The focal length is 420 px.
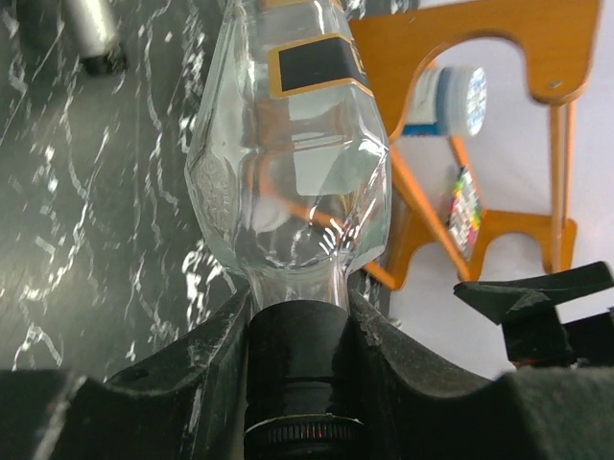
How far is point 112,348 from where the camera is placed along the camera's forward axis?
35.9 centimetres

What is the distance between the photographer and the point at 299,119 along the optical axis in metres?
0.137

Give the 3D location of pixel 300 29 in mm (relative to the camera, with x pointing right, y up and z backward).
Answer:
(-2, 78, -161)

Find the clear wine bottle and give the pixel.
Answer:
(292,163)

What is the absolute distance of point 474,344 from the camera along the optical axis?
830mm

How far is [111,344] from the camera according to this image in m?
0.357

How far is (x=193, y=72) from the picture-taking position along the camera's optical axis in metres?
0.389

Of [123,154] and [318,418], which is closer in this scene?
[318,418]

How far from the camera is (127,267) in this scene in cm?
36.0

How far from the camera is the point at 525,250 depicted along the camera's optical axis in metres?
0.764

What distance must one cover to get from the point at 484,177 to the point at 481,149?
0.184ft

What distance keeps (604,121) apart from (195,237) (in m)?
0.695

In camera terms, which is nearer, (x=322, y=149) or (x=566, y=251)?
(x=322, y=149)

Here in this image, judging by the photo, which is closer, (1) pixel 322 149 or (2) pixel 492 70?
(1) pixel 322 149

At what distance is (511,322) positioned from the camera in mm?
371

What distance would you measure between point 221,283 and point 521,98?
0.647m

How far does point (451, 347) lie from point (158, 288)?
26.44 inches

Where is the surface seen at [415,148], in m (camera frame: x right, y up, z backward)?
(0.125, 0.095, -0.479)
